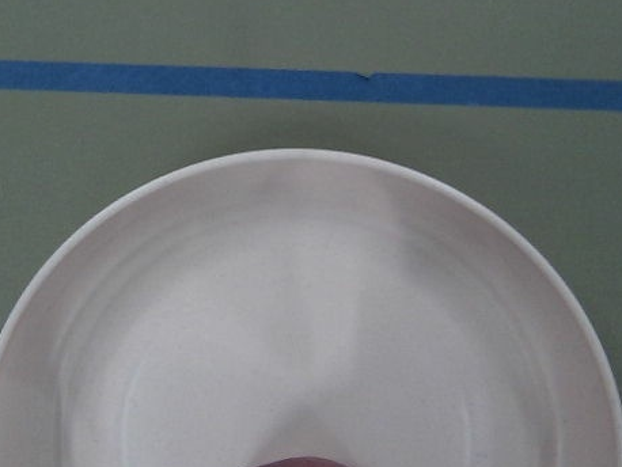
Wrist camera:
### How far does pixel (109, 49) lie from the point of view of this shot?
About 8.3 in.

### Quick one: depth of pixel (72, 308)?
About 7.7 in.

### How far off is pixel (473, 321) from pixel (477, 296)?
About 0.3 in.

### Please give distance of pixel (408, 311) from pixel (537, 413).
About 2.0 in.

